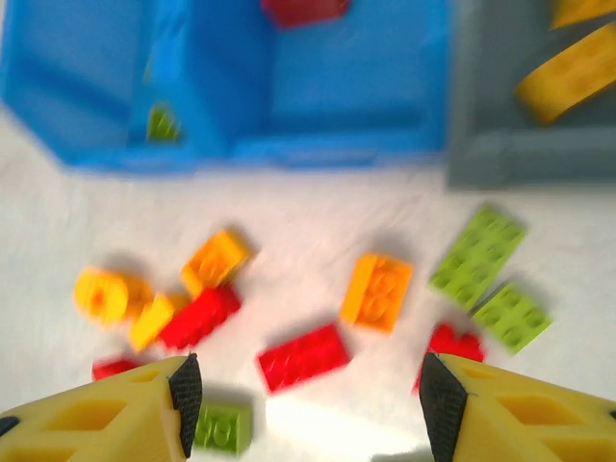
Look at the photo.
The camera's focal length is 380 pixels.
Question: Quick one: depth of the red brick at (303, 357)?
Answer: 268 millimetres.

Question: Give me the depth of pixel (341, 354).
Answer: 260 millimetres.

Question: How far apart, point to point, are the red brick at (303, 357) and pixel (49, 201)?
Answer: 325 millimetres.

Question: Next, the distance between pixel (341, 354) and pixel (107, 308).
Answer: 201 millimetres.

